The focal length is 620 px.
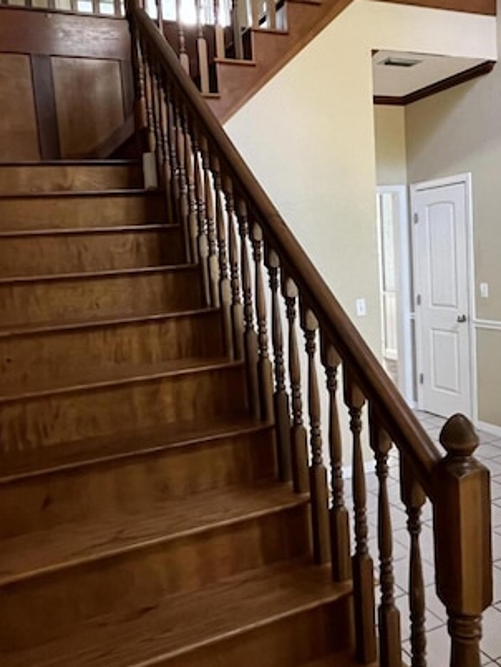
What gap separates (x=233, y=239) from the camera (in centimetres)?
227

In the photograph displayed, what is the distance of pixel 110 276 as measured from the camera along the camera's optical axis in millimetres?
2433

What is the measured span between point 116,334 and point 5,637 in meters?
1.04

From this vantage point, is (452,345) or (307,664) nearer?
(307,664)

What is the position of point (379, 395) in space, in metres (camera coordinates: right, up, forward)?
(0.31, -0.15, 1.51)

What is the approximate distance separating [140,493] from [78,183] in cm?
166

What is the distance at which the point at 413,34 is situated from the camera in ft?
12.4

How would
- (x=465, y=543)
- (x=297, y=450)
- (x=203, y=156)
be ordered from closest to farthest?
1. (x=465, y=543)
2. (x=297, y=450)
3. (x=203, y=156)

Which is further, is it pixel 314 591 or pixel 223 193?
pixel 223 193

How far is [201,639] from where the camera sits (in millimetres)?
1548

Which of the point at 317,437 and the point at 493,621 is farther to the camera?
the point at 493,621

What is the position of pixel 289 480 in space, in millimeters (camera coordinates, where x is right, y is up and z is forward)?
(128, -476, 2032)

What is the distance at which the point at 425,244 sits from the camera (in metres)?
5.09

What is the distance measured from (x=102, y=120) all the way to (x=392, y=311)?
536 centimetres

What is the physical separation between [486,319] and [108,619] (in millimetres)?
3701

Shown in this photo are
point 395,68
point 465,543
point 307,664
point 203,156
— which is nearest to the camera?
point 465,543

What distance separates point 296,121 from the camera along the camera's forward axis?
3.51m

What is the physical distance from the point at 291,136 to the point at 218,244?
4.55 ft

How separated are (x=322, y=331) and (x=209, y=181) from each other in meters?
1.02

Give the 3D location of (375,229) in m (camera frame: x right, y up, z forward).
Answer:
(0.77, 0.64, 3.78)

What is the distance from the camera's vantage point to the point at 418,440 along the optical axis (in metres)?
1.38

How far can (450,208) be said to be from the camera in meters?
4.74

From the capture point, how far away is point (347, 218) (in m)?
3.70
